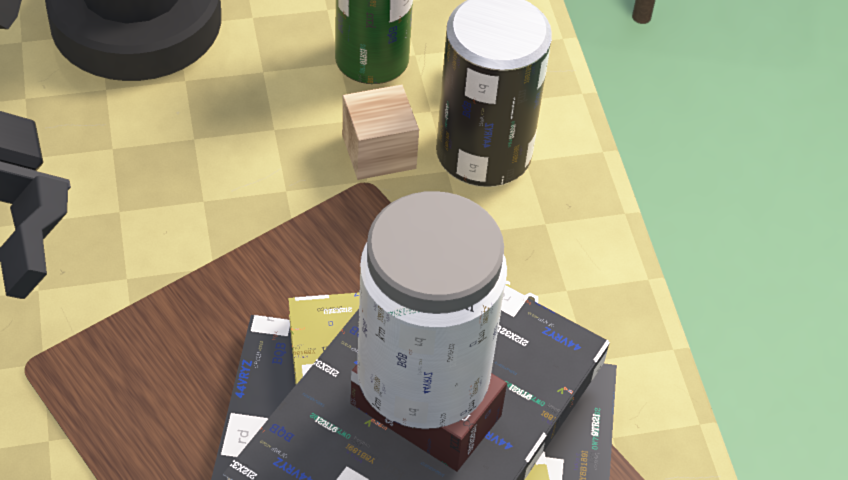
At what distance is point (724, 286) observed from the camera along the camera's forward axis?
195.6 cm

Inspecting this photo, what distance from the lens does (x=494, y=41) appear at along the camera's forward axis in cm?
96.3

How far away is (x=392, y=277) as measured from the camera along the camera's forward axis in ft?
2.416

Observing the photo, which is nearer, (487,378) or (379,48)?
(487,378)

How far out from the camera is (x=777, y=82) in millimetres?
2176

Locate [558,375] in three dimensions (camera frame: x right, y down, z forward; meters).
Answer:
(0.077, 0.078, 0.894)

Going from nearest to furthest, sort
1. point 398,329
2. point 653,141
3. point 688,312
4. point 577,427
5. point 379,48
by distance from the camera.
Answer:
1. point 398,329
2. point 577,427
3. point 379,48
4. point 688,312
5. point 653,141

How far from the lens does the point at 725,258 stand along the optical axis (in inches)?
78.06

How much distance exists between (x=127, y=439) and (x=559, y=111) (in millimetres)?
384

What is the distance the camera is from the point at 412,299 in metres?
0.735

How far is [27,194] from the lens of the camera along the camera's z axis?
736 millimetres

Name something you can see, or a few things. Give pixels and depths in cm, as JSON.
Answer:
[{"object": "can", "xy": [491, 90], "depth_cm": 97.0}]

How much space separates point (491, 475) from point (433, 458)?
3.3cm

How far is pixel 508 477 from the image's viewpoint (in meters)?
0.852

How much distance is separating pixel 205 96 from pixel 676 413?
0.394 m

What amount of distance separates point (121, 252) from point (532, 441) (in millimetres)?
306

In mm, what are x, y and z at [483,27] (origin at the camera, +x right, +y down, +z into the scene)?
(37, -132, 970)

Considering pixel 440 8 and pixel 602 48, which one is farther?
pixel 602 48
